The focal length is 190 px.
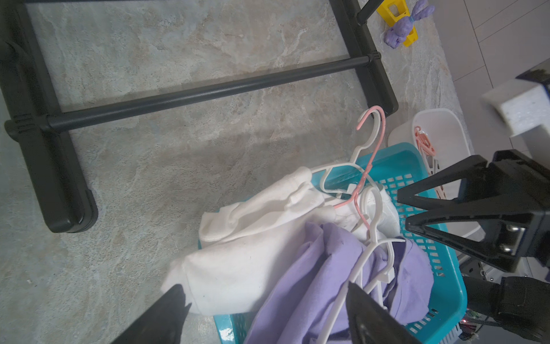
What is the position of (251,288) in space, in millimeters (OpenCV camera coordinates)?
(-14, 90, 171)

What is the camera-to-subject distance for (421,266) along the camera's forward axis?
0.28 meters

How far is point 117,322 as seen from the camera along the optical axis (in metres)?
0.23

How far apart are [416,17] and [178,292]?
608 millimetres

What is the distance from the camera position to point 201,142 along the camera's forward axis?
11.54 inches

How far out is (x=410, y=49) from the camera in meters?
0.49

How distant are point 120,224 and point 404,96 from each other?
0.61 meters

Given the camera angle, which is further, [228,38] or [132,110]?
[228,38]

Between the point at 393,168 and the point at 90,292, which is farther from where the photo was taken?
the point at 393,168

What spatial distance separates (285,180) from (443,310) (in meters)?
0.32

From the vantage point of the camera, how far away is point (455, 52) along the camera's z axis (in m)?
0.57

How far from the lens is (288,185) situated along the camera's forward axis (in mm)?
195

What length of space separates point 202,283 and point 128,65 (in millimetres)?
297

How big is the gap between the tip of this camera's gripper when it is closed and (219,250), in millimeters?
78

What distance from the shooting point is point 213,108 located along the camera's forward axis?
0.30 metres

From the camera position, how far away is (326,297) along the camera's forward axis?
154 mm

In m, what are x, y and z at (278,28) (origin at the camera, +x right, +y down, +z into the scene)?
(0.022, -0.269, 0.364)

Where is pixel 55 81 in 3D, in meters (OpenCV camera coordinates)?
(-0.269, -0.118, 0.243)

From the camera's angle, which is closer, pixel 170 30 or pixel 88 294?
pixel 88 294

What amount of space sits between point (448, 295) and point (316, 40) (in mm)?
481

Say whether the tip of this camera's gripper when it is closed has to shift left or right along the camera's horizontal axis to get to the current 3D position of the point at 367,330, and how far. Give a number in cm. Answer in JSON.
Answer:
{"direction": "right", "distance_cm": 3.8}

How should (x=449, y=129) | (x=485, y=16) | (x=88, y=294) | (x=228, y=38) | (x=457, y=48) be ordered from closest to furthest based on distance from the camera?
(x=88, y=294) → (x=228, y=38) → (x=449, y=129) → (x=485, y=16) → (x=457, y=48)

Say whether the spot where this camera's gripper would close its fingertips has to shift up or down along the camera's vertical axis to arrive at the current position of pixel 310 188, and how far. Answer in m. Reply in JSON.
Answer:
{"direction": "up", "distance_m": 0.042}

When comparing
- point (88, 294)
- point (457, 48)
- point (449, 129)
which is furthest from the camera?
point (457, 48)

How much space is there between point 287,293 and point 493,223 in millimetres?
187

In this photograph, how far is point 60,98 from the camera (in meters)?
0.24

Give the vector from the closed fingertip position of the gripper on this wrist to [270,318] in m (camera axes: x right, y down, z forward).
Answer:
(0.003, 0.066, 0.078)
